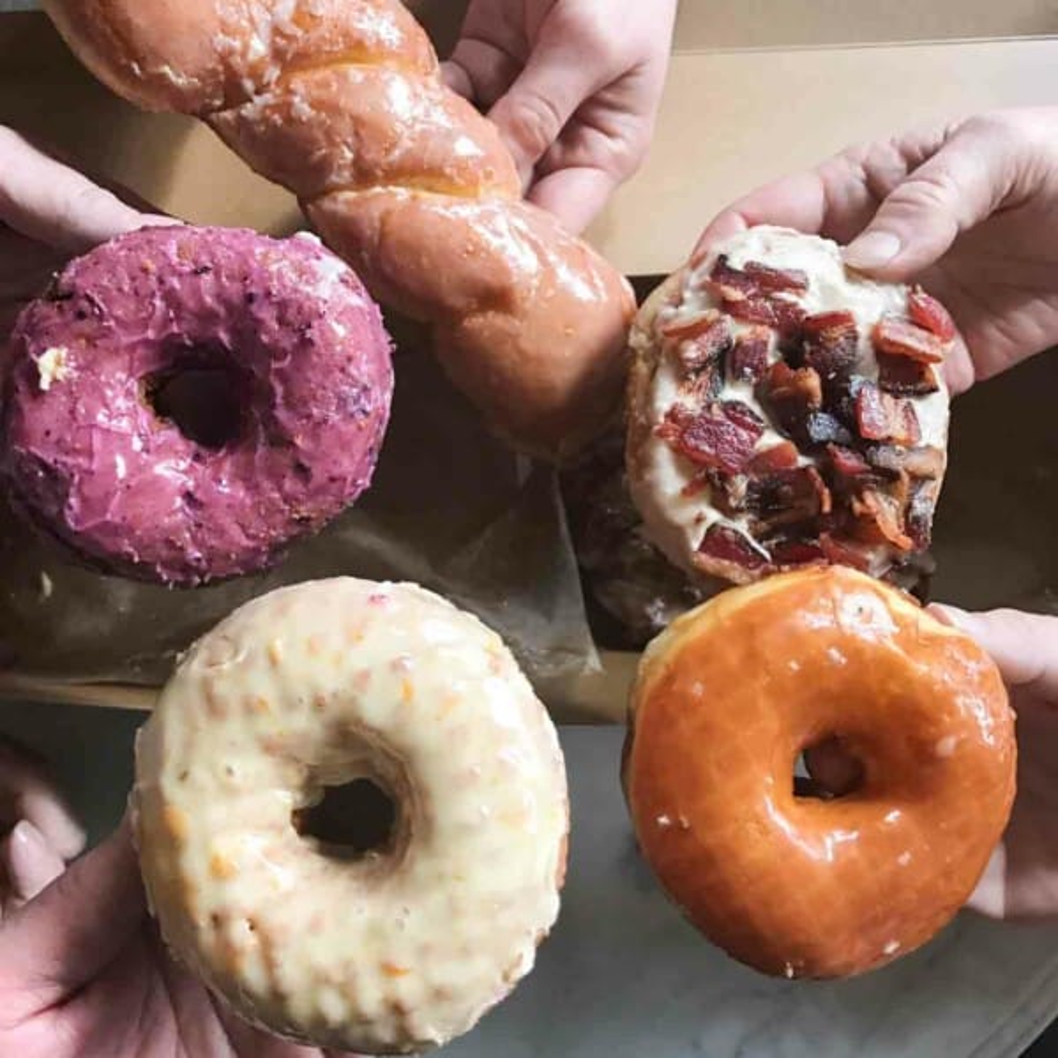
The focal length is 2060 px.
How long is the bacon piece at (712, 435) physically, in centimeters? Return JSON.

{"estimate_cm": 2.3}

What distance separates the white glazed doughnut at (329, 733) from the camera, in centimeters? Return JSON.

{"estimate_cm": 45.0}

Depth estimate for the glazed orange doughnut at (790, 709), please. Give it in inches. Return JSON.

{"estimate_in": 18.3}

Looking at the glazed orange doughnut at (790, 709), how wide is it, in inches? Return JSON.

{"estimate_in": 3.5}

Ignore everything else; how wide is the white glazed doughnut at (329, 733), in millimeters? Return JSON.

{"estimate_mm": 103}

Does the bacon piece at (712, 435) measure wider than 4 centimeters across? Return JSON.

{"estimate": false}

